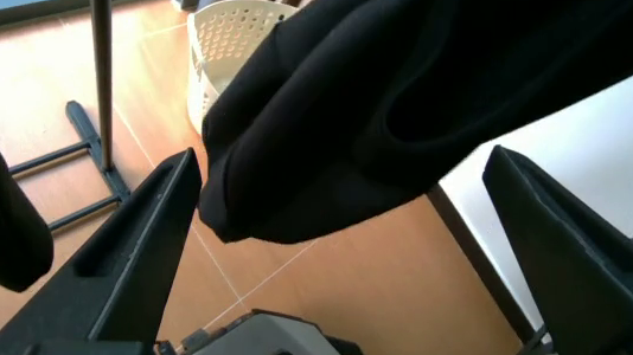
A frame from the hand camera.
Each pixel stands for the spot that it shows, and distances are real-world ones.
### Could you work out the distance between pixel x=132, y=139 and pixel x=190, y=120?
17.9 centimetres

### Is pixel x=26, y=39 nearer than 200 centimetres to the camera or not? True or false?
true

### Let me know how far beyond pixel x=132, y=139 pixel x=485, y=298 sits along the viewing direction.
35.5 centimetres

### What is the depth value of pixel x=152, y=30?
123.3 centimetres

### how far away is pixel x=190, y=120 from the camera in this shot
119.0 centimetres

